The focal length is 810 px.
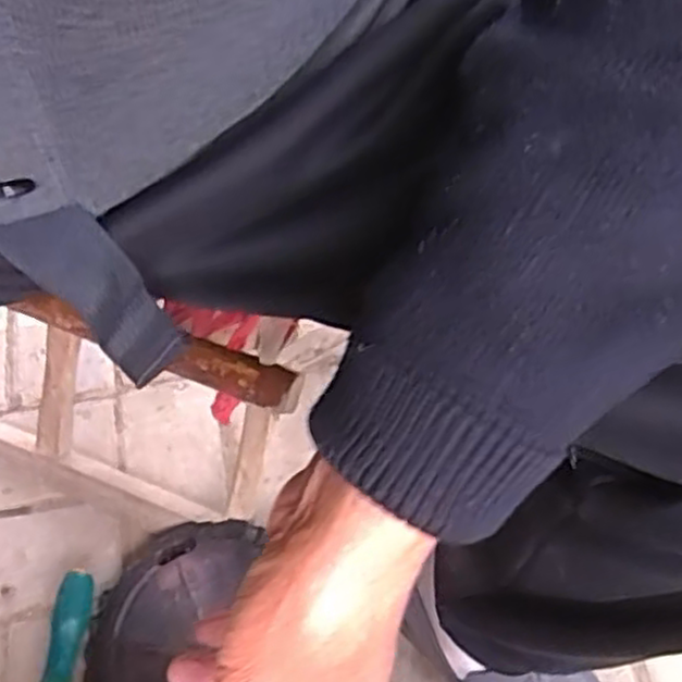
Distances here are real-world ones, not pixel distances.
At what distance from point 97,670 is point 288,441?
25.4 cm

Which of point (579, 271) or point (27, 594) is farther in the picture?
point (27, 594)

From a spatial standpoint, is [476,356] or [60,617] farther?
[60,617]

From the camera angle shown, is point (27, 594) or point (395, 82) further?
point (27, 594)

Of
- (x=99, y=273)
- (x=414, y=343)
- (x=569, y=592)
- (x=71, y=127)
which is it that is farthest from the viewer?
(x=569, y=592)

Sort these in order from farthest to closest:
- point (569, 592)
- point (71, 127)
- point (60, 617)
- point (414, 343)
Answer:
point (60, 617), point (569, 592), point (414, 343), point (71, 127)

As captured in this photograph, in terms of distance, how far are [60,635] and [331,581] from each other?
468 millimetres

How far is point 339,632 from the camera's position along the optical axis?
9.21 inches

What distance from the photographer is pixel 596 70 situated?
0.221 m

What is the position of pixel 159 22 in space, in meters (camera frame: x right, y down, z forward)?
(-0.040, -0.069, 0.182)

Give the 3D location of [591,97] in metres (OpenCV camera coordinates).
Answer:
(0.064, -0.062, 0.222)

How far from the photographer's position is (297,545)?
0.785ft

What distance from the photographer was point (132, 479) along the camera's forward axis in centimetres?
69.6

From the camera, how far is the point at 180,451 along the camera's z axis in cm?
73.4

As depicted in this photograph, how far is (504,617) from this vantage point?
1.435 ft

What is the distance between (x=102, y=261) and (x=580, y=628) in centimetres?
28.5

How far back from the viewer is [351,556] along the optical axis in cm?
23.0

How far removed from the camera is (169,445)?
2.413 feet

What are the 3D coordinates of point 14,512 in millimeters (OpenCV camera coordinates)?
(-293, 155, 700)

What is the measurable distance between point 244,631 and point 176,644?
0.405 m

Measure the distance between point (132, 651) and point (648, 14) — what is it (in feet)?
1.856

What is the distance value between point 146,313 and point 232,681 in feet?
0.546

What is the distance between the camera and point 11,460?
70.6 centimetres
